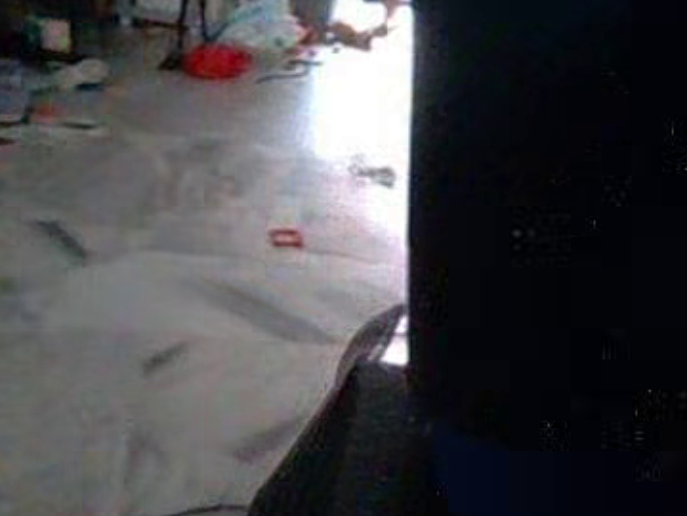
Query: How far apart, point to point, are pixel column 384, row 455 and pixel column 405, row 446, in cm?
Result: 0.2 cm
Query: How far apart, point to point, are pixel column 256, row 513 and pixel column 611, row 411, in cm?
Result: 3.3 cm
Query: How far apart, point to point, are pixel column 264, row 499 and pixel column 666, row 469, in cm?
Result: 3.5 cm
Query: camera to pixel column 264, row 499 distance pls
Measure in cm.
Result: 7.1 cm
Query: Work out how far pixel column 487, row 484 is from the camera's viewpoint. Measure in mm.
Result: 62 mm
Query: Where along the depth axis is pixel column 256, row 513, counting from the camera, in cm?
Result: 7.0 cm
